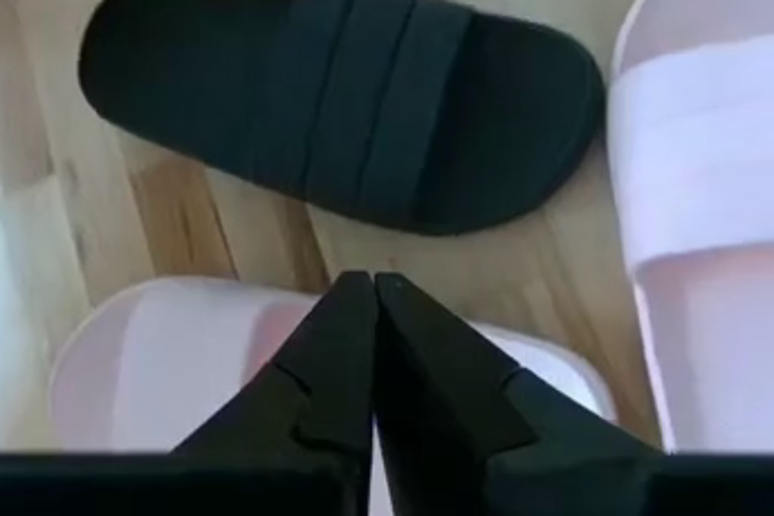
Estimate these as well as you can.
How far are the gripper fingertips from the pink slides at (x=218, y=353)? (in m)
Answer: 0.203 m.
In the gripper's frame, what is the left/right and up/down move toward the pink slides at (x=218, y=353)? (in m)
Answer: Left: 0.051 m, down: 0.112 m.
